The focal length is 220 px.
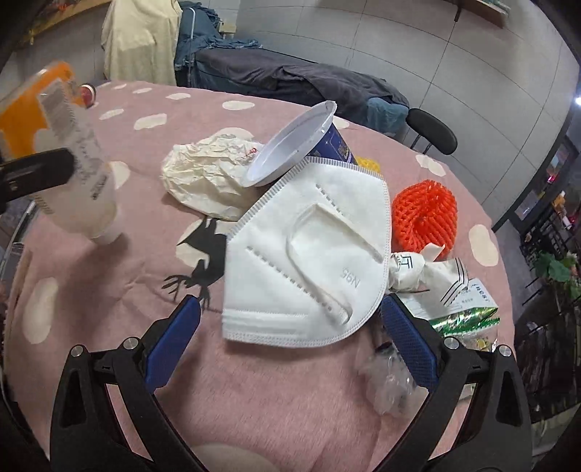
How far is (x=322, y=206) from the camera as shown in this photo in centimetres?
12.0

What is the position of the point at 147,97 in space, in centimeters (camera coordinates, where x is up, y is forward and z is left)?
(37.1, 42.3, 39.0)

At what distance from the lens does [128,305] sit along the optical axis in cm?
11.9

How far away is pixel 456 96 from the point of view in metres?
0.741

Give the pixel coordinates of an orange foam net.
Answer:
(425, 214)

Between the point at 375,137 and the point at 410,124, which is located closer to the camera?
the point at 375,137

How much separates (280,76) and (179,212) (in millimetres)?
774

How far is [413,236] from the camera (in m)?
0.208

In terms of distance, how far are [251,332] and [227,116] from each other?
1.218 feet

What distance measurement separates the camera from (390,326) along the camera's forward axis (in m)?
0.096

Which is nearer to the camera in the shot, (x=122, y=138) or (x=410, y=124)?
(x=122, y=138)

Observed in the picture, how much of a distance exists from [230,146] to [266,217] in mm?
138

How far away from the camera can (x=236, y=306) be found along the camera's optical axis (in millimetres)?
108

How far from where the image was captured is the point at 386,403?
0.308 ft

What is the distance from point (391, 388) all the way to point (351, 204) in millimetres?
111

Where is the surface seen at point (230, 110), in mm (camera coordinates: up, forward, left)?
(243, 375, 121)

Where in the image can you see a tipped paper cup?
(294,149)

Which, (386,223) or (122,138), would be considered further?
(122,138)

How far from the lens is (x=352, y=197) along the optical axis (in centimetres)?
12.4
